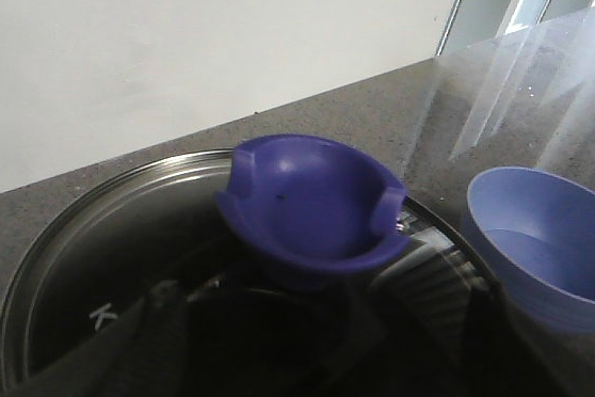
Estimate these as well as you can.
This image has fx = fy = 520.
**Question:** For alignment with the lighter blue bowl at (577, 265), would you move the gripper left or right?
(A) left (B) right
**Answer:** B

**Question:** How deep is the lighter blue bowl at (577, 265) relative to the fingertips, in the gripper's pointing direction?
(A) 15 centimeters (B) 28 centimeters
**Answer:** B

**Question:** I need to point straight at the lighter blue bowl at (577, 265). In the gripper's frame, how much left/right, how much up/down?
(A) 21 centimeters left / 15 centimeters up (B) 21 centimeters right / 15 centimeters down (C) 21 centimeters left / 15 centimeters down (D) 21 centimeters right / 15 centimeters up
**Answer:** B

